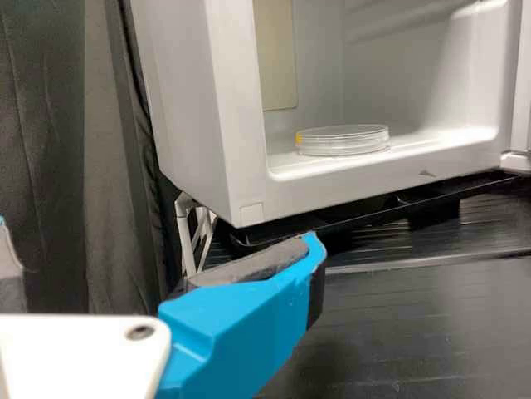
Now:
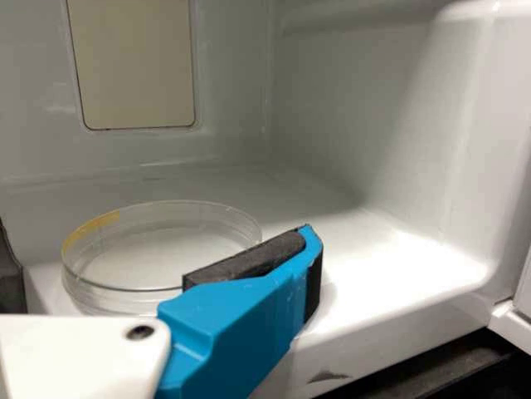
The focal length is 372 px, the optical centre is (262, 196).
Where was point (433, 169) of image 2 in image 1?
[459, 91]
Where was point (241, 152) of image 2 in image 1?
[325, 124]
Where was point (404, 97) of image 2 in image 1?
[438, 60]
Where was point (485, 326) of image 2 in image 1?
[498, 165]
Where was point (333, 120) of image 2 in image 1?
[393, 86]
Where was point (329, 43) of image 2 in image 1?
[387, 43]
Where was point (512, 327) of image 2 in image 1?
[512, 161]
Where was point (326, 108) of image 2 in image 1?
[388, 81]
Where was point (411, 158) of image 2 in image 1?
[446, 90]
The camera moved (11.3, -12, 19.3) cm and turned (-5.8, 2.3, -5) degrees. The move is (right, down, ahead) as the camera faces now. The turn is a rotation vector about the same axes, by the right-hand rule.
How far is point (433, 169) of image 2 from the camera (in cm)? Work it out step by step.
Same point in image 1: (459, 91)
Lens distortion: small
With the camera's turn undone = (459, 91) rotated by (5.8, -2.3, 5) degrees = (456, 69)
Shift in y = 69 - 169 = -100 px
Pixels from centre = 69 - 196 = -127 px
Depth = (focal length * move down - pixels from centre * move ahead) / shift = (372 * (-12) - (-127) * 19.3) / (-100) = (-4464 - (-2451.1)) / (-100) = -2012.9 / (-100) = 20.1 cm
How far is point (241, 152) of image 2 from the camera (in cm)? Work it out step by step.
Same point in image 1: (325, 124)
Lens distortion: small
With the camera's turn undone = (325, 124) rotated by (5.8, -2.3, 5) degrees = (319, 90)
Shift in x = 319 - 241 = 78 px
Pixels from centre = 319 - 262 = 57 px
Depth = (focal length * move right - pixels from centre * move ahead) / shift = (372 * 11.3 - 57 * 19.3) / 78 = (4203.6 - 1100.1) / 78 = 3103.5 / 78 = 39.8 cm
